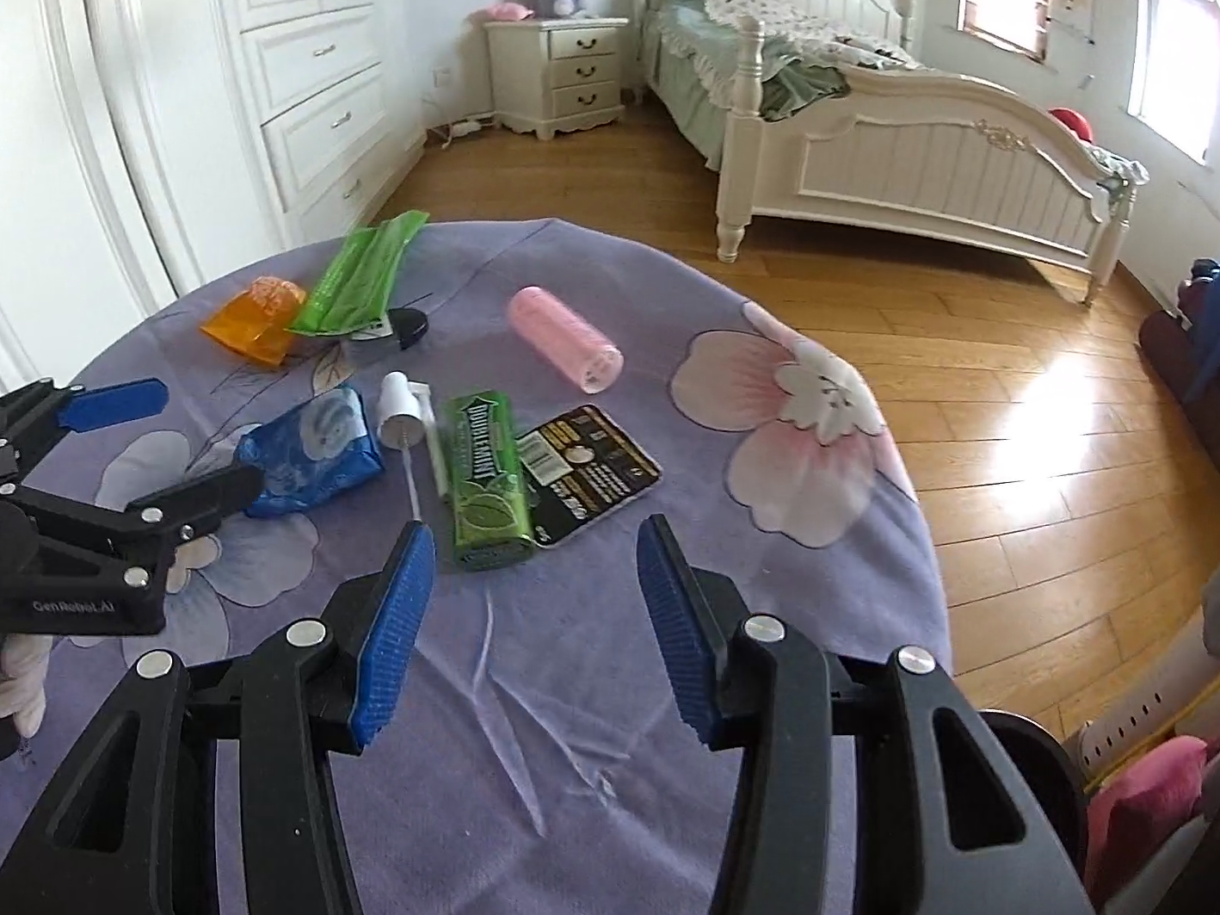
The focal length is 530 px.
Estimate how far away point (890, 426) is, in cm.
92.1
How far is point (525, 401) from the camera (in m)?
0.261
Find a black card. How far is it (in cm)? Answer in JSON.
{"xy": [592, 472], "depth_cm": 22.3}
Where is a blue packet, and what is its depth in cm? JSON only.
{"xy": [317, 460], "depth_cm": 21.9}
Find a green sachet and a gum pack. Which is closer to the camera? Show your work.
Green sachet: pixel (360, 283), depth ~ 31.8 cm
Gum pack: pixel (484, 481), depth ~ 20.2 cm
Comparison: 20.2 < 31.8
Closer: gum pack
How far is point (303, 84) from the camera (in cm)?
108.5
